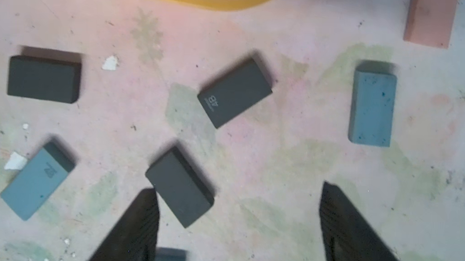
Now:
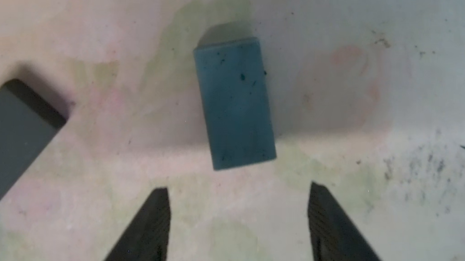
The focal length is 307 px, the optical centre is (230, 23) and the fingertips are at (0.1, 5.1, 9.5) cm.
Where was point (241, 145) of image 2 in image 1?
[371, 132]
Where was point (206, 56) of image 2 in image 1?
[366, 77]
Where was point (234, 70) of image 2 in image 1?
[379, 89]
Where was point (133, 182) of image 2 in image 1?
[296, 137]
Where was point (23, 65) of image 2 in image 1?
[256, 51]
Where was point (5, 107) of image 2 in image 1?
[250, 71]
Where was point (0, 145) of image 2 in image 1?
[240, 91]
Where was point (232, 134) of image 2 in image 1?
[367, 125]
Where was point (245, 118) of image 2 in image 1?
[378, 118]
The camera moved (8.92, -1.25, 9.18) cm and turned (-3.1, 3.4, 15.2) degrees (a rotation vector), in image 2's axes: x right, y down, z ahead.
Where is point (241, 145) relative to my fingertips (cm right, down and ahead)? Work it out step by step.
Match in image 1: (371, 132)
Lens distortion: small
Without the rotation = (371, 132) rotated by (3.1, -3.4, -15.2) degrees = (368, 75)
Shift in x = 368 - 241 = 127 px
Pixels from centre = 368 - 230 = 138 px
Depth = (focal length * move right - pixels from centre * move ahead) / shift = (307 * 8.92 - 138 * 9.18) / 127 = (2738.44 - 1266.84) / 127 = 1471.6 / 127 = 11.6 cm
Right of the camera ~ 0.4 cm
Down from the camera ~ 4.3 cm
From the fingertips = (right, down, depth) - fingertips = (0.4, 4.3, 11.6) - (0.1, 5.1, 9.5) = (0.3, -0.8, 2.1) cm
If I closed now, would that point be between the fingertips? no
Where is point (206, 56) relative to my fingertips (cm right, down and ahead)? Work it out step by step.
Match in image 1: (366, 77)
Lens distortion: small
Without the rotation = (366, 77) rotated by (3.1, -3.4, -15.2) degrees = (351, 25)
Shift in x = 351 - 206 = 145 px
Pixels from centre = 351 - 230 = 121 px
Depth = (focal length * move right - pixels from centre * move ahead) / shift = (307 * 8.92 - 121 * 9.18) / 145 = (2738.44 - 1110.78) / 145 = 1627.66 / 145 = 11.2 cm
Right of the camera = (x - centre x) * depth / focal length = (206 - 230) * 11.2 / 307 = -0.9 cm
Down from the camera = (y - centre y) * depth / focal length = (56 - 23) * 11.2 / 307 = 1.2 cm
From the fingertips = (right, down, depth) - fingertips = (-0.9, 1.2, 11.2) - (0.1, 5.1, 9.5) = (-1.0, -3.9, 1.7) cm
If I closed now, would that point be between the fingertips? no
